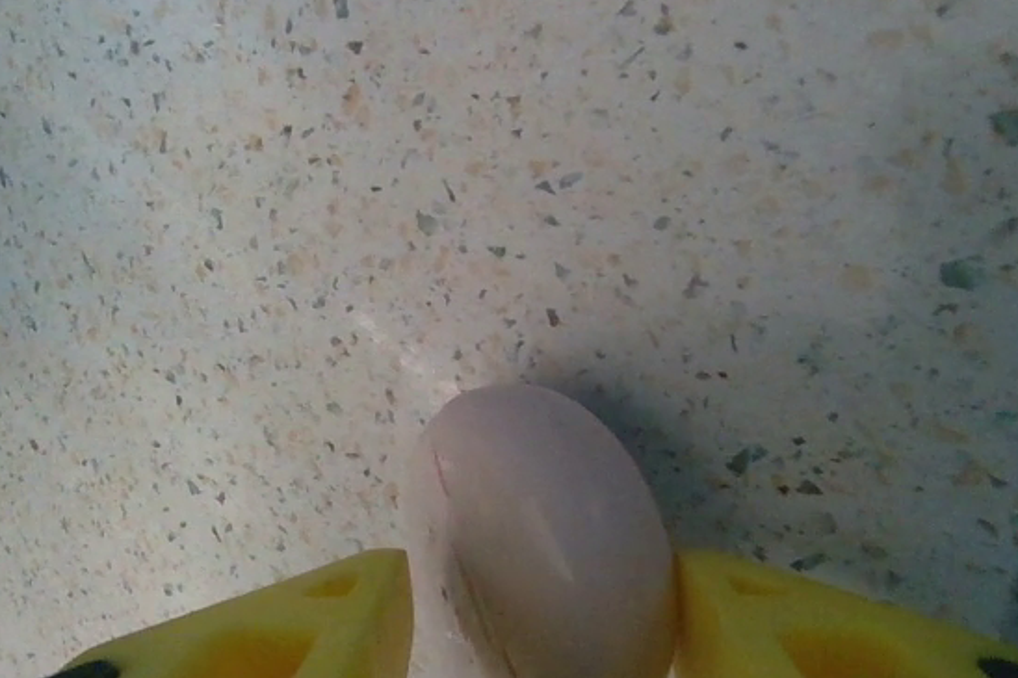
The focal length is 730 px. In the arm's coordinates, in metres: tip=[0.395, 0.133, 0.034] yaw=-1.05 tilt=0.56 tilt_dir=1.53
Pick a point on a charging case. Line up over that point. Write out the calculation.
Charging case: pixel (554, 576)
Spot straight below the gripper: (539, 584)
Error right in the picture ≈ 0.007 m
Error up in the picture ≈ 0.009 m
Picture right, in the arm's axes = (cos(yaw), sin(yaw)) = (cos(-1.05), sin(-1.05)) = (0.498, -0.867)
Picture up, in the arm's axes = (-sin(yaw), cos(yaw)) = (0.867, 0.498)
Move = error right × picture right + error up × picture up = 0.007 × (0.498, -0.867) + 0.009 × (0.867, 0.498) = (0.011, -0.002) m
Goal = tip + move = (0.395, 0.133) + (0.011, -0.002) = (0.406, 0.131) m
Length of the move = √(0.011² + (-0.002)²) = 0.011 m
Lined up already (within 0.02 m)? 0.011 < 0.02, so yes
